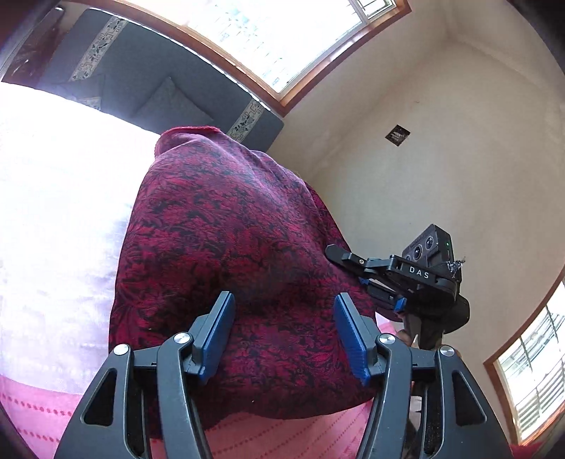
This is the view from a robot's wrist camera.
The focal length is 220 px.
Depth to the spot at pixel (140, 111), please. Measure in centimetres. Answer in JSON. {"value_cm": 74.9}
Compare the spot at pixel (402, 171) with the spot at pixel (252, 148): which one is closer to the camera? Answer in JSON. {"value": "spot at pixel (252, 148)"}
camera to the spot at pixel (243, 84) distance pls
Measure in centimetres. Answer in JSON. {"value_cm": 112.3}
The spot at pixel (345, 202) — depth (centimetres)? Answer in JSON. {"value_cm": 181.3}
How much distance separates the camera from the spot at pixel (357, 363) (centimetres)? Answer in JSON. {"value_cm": 7.4}
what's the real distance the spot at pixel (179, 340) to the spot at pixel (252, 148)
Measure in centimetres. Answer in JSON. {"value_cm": 140.5}
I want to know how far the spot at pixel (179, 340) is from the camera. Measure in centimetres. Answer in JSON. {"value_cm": 7.3}
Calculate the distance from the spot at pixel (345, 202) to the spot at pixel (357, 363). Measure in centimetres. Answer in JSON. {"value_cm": 184.8}
